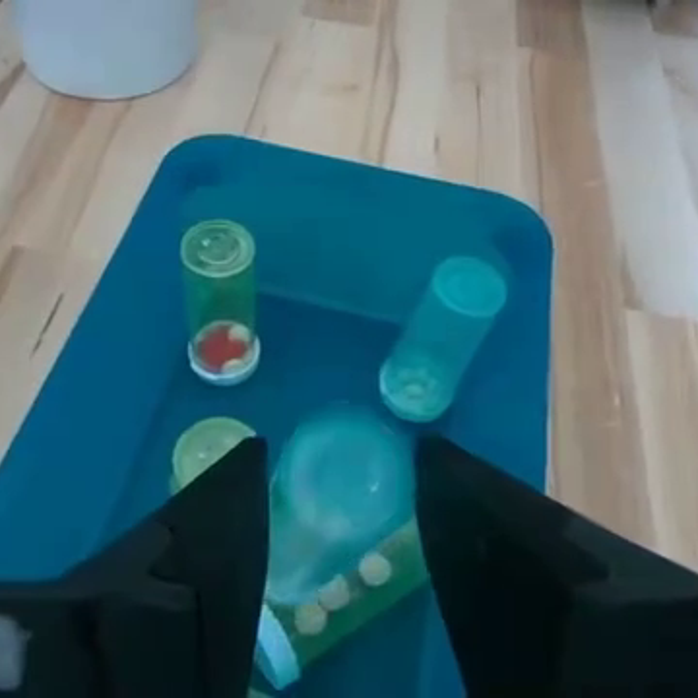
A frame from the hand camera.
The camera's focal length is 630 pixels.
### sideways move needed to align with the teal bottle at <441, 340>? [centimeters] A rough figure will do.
Approximately 4 cm right.

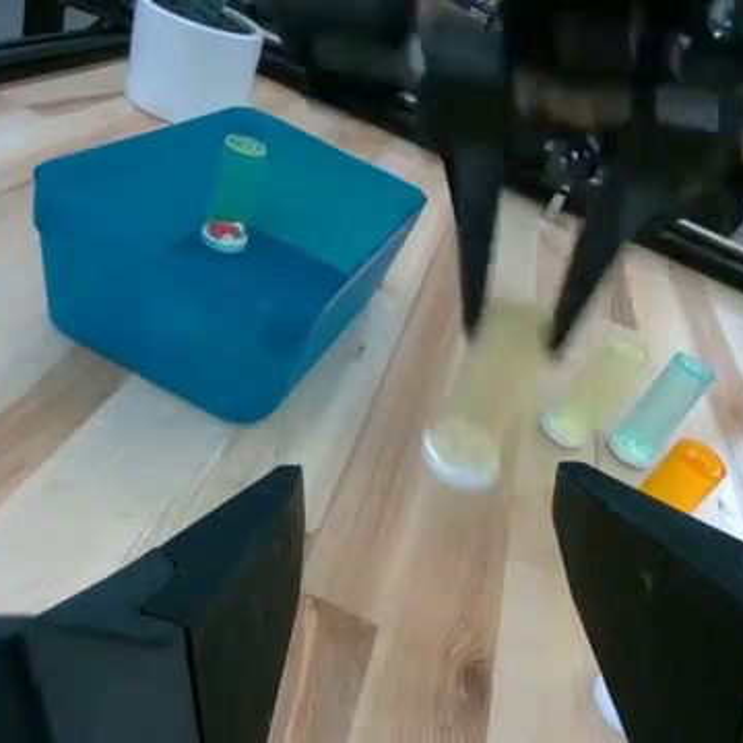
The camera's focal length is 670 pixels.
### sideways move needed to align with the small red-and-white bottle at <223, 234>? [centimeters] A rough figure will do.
Approximately 10 cm left.

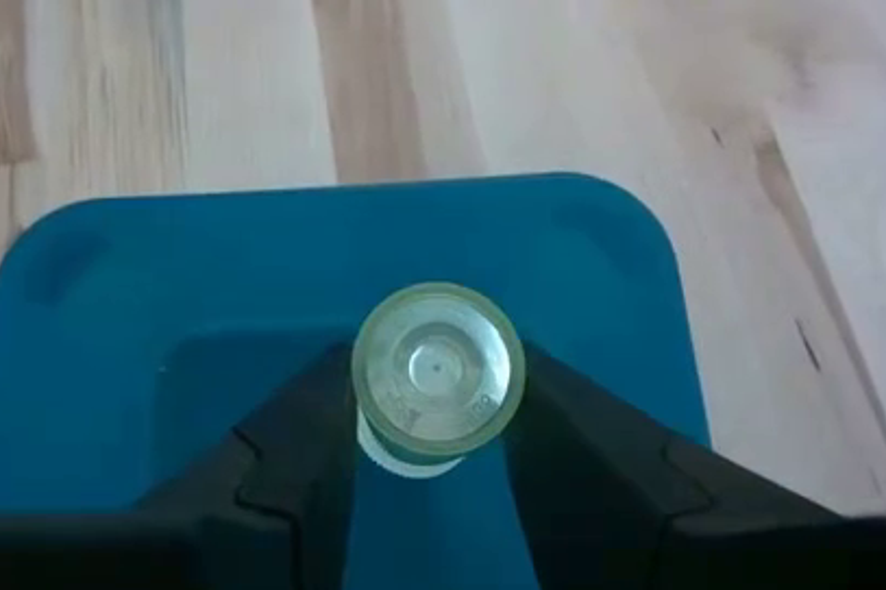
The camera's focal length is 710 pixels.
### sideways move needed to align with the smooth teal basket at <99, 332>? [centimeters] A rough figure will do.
Approximately 7 cm left.

